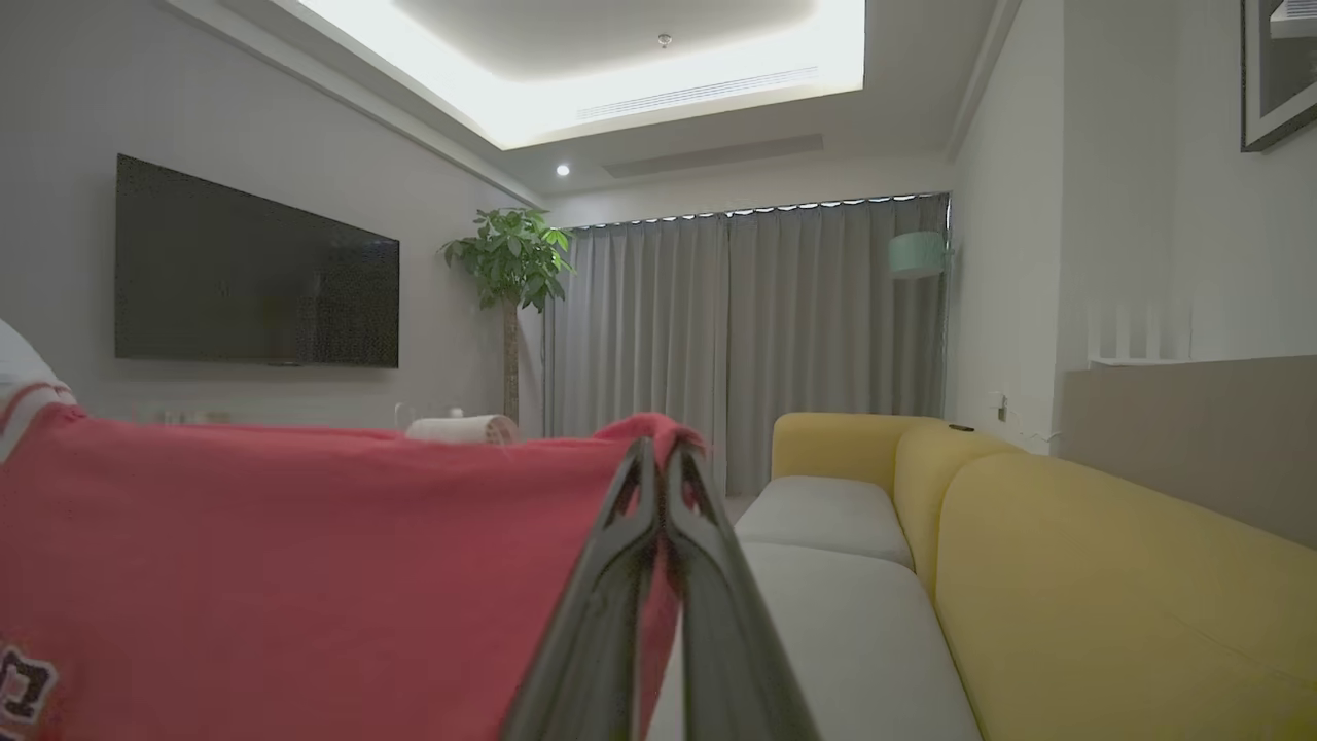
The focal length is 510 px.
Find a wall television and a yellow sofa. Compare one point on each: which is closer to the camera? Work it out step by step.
Wall television: at (256, 268), depth: about 213.6 cm
Yellow sofa: at (1079, 565), depth: about 57.3 cm
Compare the depths: 57.3 < 213.6
Closer: yellow sofa
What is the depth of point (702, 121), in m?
3.01
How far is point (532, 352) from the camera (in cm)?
416.8
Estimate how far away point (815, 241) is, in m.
3.49
